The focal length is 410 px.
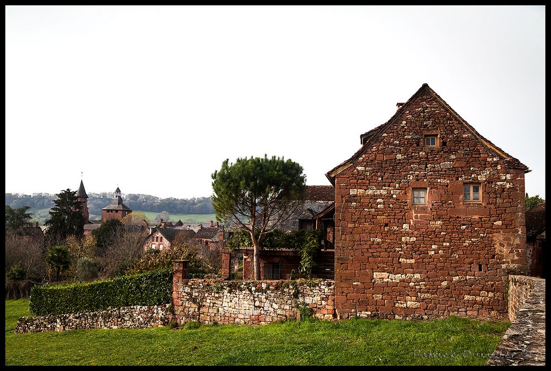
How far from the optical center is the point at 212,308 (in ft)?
62.0

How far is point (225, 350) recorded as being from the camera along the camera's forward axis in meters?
13.5

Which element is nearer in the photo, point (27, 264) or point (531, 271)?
point (531, 271)

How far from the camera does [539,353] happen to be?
19.1 feet

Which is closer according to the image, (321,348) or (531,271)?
(321,348)

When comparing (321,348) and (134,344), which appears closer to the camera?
(321,348)

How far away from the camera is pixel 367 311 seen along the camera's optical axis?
648 inches

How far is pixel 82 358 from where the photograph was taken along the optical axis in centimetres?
1473

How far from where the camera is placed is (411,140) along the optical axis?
17016mm

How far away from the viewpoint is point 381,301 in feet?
53.9

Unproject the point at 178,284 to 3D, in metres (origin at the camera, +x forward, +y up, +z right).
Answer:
(20.05, -4.78, -4.69)

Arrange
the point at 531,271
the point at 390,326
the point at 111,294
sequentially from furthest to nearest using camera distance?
the point at 111,294 → the point at 531,271 → the point at 390,326

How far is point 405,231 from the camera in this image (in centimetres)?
1661

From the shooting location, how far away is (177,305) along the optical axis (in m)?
19.9

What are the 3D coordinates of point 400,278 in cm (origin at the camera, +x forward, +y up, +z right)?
(1645, -371, 497)

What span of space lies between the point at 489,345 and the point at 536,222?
12.5 m

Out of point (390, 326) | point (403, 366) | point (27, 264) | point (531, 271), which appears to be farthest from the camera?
point (27, 264)

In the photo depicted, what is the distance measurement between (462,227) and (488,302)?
2.97 metres

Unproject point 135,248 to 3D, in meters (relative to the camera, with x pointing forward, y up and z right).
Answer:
(50.75, -7.71, -17.15)

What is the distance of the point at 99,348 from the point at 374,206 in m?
12.2

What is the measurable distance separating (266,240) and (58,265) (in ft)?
71.3

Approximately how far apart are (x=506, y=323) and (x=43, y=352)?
17.6m

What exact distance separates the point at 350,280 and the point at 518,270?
6.40 m
